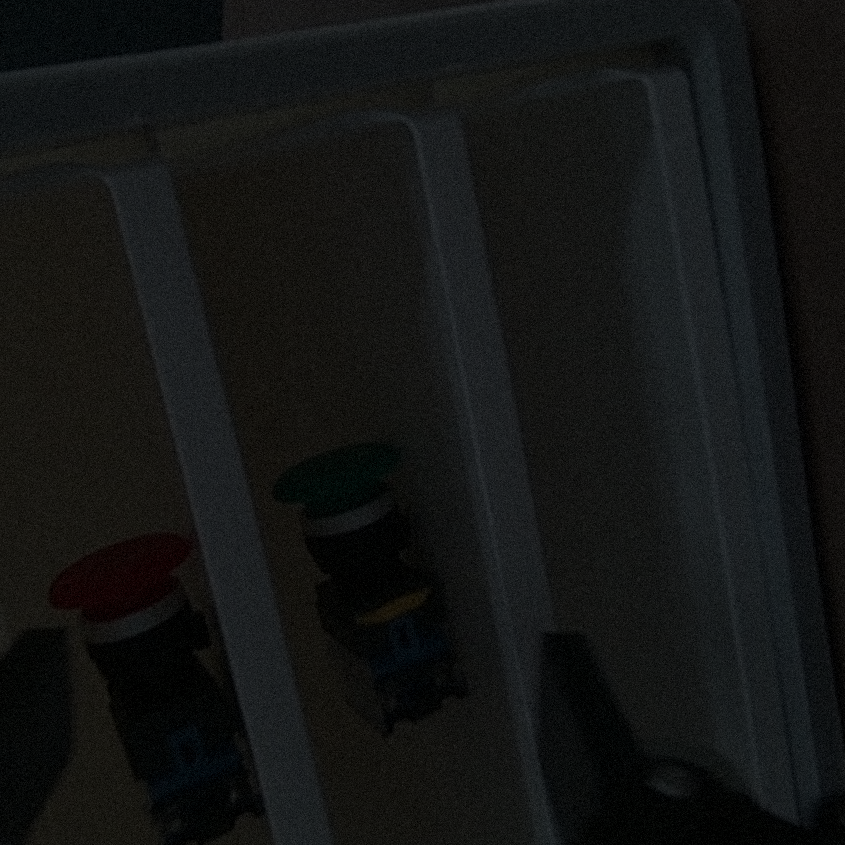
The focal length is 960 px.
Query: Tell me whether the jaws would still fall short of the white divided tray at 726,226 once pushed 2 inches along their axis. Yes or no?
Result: yes
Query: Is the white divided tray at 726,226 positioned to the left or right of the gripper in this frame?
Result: right
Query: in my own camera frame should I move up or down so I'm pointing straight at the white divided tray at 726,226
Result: up
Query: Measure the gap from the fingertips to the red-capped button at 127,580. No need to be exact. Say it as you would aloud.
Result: four inches
